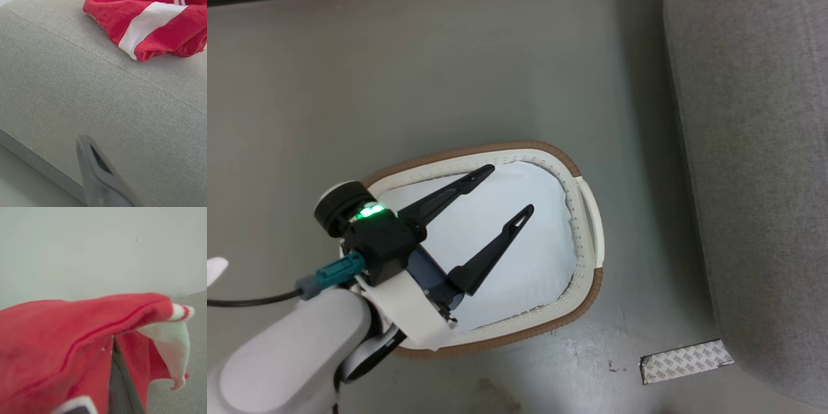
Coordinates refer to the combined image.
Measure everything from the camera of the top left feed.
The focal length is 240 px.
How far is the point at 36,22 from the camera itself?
0.40 m

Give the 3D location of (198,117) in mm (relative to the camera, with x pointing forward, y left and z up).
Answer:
(384, -127, -22)

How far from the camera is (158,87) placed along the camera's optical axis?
389 mm

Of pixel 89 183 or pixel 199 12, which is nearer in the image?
pixel 89 183

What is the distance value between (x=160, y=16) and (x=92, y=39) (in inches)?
3.89

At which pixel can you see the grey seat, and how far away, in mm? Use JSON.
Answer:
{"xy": [124, 118], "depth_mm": 382}

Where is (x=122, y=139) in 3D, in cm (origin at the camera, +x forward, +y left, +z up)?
(38.9, -2.7, -5.7)

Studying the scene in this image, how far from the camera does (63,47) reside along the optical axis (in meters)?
0.39

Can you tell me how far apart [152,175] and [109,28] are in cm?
23.8

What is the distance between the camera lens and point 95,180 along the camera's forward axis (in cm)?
8.4

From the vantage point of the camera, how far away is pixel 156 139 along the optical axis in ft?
1.25

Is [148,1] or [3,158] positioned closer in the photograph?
[148,1]

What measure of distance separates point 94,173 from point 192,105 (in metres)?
0.33

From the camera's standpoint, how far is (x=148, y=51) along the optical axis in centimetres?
39.5

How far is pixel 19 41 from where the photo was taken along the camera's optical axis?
39.2 cm

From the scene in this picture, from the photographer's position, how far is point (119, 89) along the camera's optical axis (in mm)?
383

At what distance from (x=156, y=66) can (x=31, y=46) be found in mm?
198

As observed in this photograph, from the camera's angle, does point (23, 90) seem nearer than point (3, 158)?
Yes
